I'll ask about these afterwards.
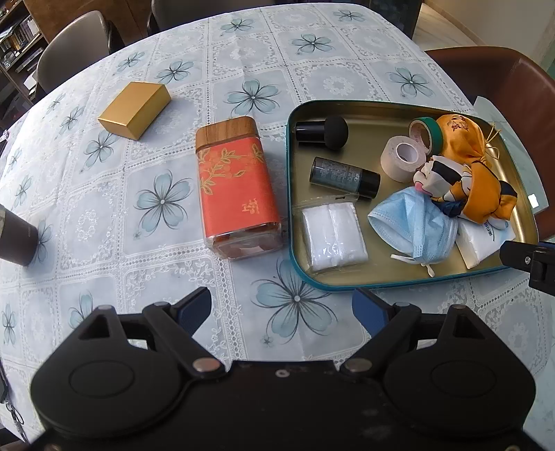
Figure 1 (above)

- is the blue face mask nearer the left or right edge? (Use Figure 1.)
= right
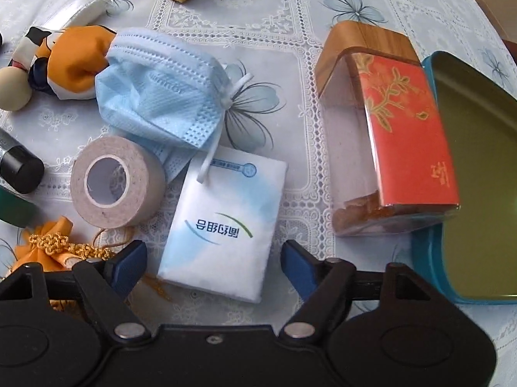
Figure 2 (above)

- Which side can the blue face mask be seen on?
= left
